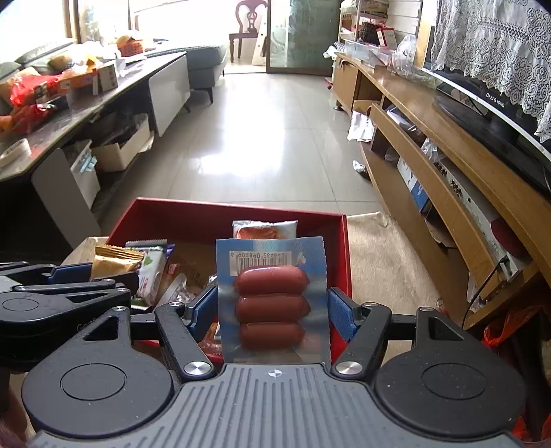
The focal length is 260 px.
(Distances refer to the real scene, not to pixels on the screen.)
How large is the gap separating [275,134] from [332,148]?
10.66 inches

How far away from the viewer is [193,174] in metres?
0.894

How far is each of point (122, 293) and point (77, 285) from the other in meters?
0.027

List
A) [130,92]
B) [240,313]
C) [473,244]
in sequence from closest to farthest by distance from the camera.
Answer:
[240,313], [473,244], [130,92]

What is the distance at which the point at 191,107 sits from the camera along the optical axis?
54.42 inches

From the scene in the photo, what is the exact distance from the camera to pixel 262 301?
127 millimetres

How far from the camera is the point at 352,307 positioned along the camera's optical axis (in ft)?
0.321

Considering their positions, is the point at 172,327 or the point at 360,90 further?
the point at 360,90

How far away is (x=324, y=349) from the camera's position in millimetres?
123

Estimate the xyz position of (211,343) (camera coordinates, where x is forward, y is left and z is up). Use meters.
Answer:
(0.198, 0.054, -0.093)

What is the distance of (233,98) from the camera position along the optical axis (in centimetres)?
151.7

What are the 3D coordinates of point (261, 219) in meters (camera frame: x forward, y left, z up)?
(0.297, 0.016, 0.016)

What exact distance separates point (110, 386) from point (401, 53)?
1.093 m

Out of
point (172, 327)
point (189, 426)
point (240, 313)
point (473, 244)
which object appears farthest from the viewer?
point (473, 244)

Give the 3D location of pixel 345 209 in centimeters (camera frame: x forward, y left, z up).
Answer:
(78.5, -21.7, 7.5)

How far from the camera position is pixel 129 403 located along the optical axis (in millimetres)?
38

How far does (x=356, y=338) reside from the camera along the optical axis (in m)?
0.070

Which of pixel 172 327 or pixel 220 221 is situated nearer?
pixel 172 327

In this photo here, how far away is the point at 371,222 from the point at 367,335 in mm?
317

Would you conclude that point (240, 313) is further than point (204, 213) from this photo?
No

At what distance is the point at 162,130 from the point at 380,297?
39.61 inches

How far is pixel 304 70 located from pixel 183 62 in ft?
4.798

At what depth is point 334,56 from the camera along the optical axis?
4.670ft
